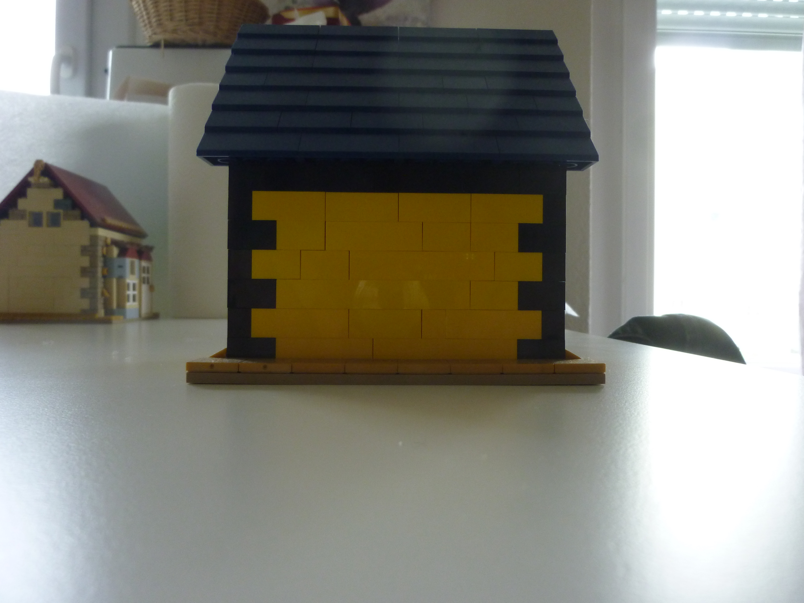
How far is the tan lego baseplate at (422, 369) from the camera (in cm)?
24.1
